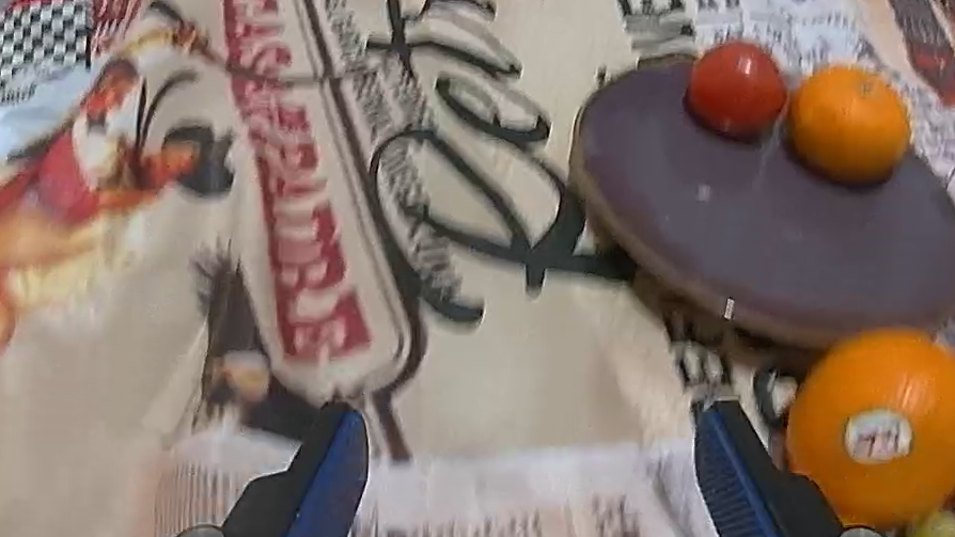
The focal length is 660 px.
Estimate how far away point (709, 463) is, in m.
0.107
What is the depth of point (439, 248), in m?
0.256
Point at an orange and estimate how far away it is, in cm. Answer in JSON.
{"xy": [886, 413], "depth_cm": 16.8}
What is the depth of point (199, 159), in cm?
26.0
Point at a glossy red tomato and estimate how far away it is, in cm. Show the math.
Pixel: (737, 90)
Edge pixels: (702, 55), (771, 124)
Span in pixels = sqrt((771 - 702)**2 + (124 - 55)**2) = 98 px
Real span ~ 4.7 cm
Distance = focal length * real span / span in pixels = 660 * 4.7 / 98 = 31.7 cm
